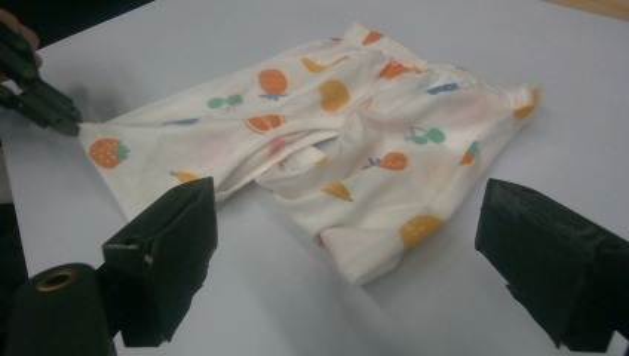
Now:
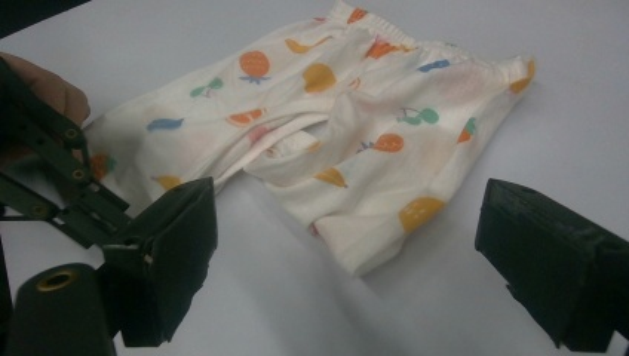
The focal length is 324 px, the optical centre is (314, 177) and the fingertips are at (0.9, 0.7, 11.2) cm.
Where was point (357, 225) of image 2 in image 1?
[360, 238]
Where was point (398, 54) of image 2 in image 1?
[410, 75]
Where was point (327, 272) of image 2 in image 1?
[330, 280]
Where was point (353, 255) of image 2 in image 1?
[355, 266]
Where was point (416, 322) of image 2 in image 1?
[415, 328]
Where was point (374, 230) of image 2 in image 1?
[376, 244]
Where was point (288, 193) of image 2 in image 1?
[296, 205]
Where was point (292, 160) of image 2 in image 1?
[302, 174]
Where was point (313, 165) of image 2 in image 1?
[321, 179]
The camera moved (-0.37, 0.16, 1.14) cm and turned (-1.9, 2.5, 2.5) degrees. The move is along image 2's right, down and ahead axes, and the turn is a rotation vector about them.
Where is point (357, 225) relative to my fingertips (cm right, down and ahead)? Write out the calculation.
In image 1: (360, 238)
Lens distortion: small
Without the rotation = (360, 238) rotated by (1.9, -2.5, -2.5) degrees = (348, 225)
Shift in x = 348 - 357 = -9 px, too small to triangulate
Depth by eye: about 17.2 cm
Right of the camera = (x - centre x) * depth / focal length = (357 - 314) * 17.2 / 324 = 2.3 cm
Down from the camera = (y - centre y) * depth / focal length = (225 - 177) * 17.2 / 324 = 2.5 cm
From the fingertips = (right, down, depth) - fingertips = (2.3, 2.5, 17.2) - (0.9, 0.7, 11.2) = (1.4, 1.8, 6.0) cm
Would the fingertips close on that exact spot? no
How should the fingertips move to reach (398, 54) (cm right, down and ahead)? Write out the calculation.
In image 1: (410, 75)
Lens distortion: small
Without the rotation = (410, 75) rotated by (1.9, -2.5, -2.5) degrees = (391, 61)
Shift in x = 391 - 398 = -7 px, too small to triangulate
Depth by eye: about 24.5 cm
Right of the camera = (x - centre x) * depth / focal length = (398 - 314) * 24.5 / 324 = 6.4 cm
Down from the camera = (y - centre y) * depth / focal length = (54 - 177) * 24.5 / 324 = -9.3 cm
From the fingertips = (right, down, depth) - fingertips = (6.4, -9.3, 24.5) - (0.9, 0.7, 11.2) = (5.5, -10.0, 13.3) cm
Would the fingertips close on that exact spot? no
